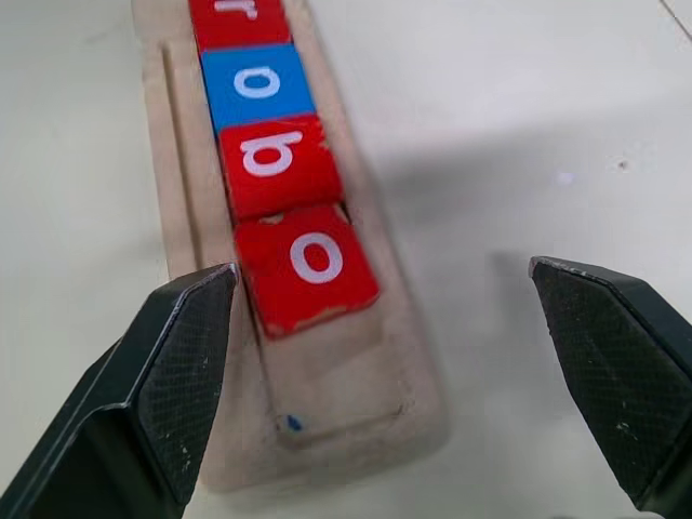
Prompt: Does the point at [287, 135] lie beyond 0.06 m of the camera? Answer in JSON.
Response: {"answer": true}

